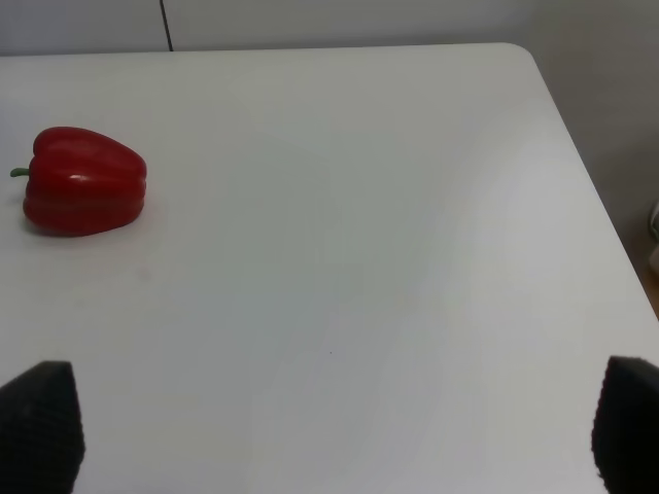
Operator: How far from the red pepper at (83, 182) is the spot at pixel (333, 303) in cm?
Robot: 20.0 cm
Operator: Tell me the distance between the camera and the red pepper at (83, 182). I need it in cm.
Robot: 45.1 cm
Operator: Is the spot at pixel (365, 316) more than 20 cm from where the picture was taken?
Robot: yes
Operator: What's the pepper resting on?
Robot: The pepper is resting on the white table.
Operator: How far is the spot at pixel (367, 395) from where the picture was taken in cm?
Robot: 40.8 cm
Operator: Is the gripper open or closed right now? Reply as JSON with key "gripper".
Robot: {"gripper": "open"}
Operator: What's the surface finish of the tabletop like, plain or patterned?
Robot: The tabletop is plain and smooth, with no pattern.
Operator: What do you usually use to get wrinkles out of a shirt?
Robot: An iron
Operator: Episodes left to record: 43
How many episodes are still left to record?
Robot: 43 episodes
